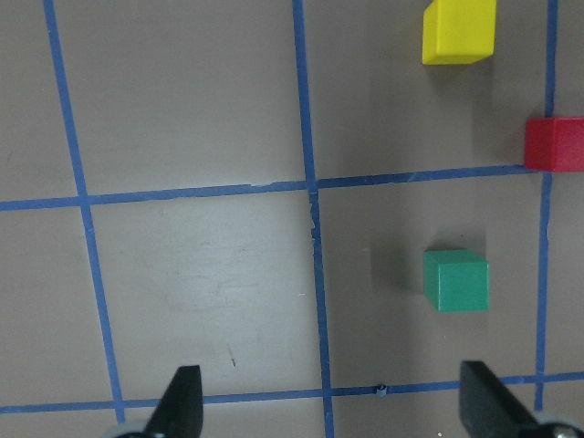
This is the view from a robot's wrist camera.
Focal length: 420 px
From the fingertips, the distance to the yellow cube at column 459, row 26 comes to 12.9 inches.
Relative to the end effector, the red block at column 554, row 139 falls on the right.
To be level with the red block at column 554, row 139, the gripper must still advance 9.2 inches.
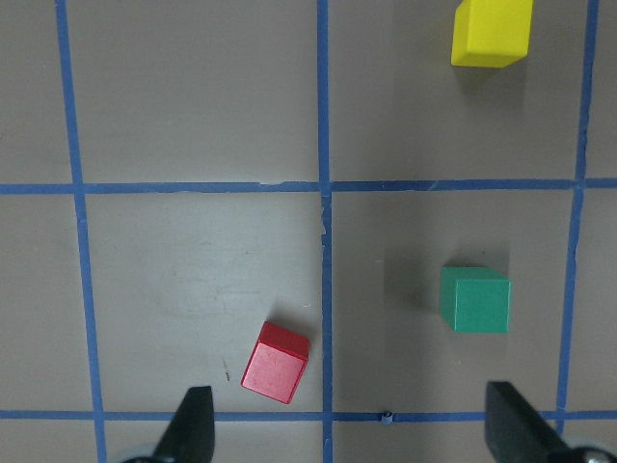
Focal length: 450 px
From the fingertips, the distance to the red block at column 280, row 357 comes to 10.0 inches.
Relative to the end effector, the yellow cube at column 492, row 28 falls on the right.
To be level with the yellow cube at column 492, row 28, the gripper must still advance 8.8 inches.
